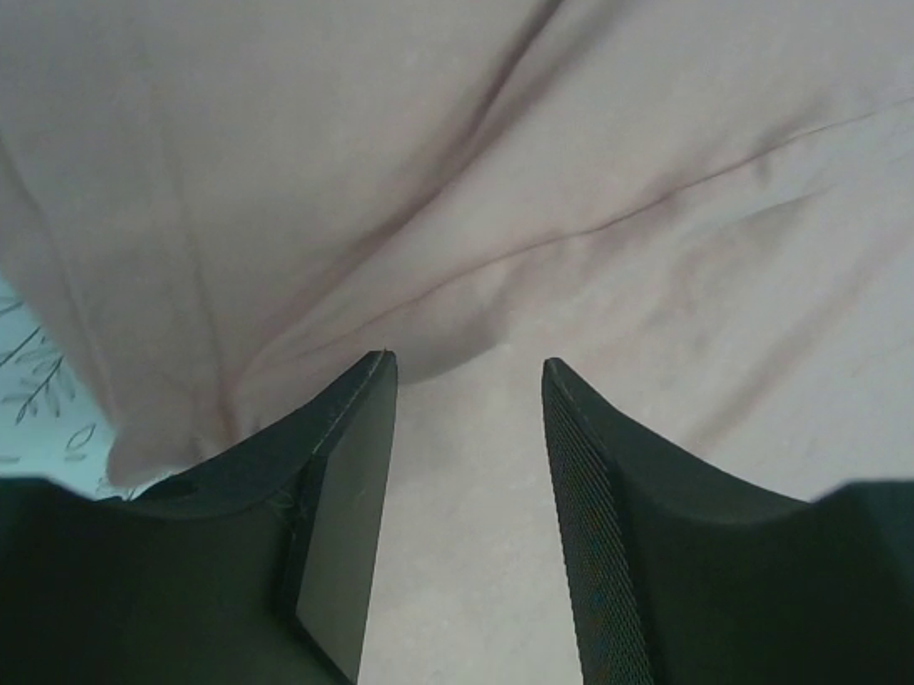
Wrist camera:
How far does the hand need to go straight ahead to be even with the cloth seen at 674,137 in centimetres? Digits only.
6.8
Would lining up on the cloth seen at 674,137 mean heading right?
yes
